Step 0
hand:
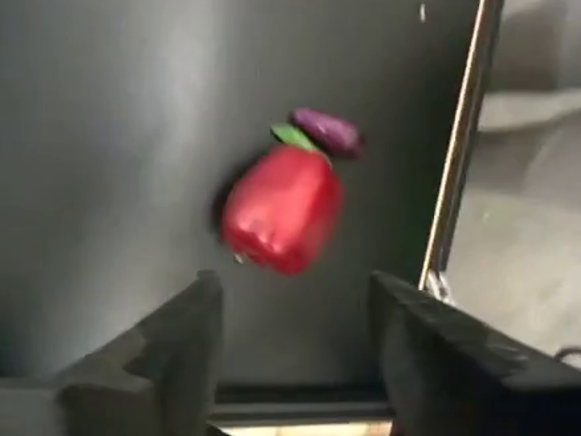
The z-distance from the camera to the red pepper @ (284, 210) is 26.1 centimetres.
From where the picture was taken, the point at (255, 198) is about 26.2 centimetres away.
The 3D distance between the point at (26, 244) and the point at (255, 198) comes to 15.2 centimetres.
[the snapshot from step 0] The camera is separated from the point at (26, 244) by 26.3 centimetres.
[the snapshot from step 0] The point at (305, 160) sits 27.6 centimetres from the camera.
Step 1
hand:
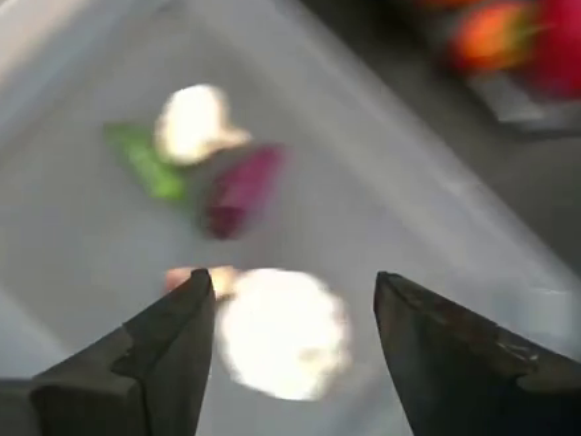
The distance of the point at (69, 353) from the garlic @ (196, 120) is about 13.4 centimetres.
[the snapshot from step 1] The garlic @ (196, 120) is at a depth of 21.2 centimetres.
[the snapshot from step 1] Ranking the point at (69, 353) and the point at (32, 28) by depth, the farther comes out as the point at (69, 353).
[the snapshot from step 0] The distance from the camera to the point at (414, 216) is 37.9 centimetres.
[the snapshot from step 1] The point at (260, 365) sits 19.1 centimetres from the camera.
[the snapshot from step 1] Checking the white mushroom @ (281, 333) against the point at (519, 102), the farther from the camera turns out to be the point at (519, 102).
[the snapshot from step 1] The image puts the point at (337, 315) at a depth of 21.1 centimetres.
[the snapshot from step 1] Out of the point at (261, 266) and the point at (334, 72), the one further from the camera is the point at (261, 266).
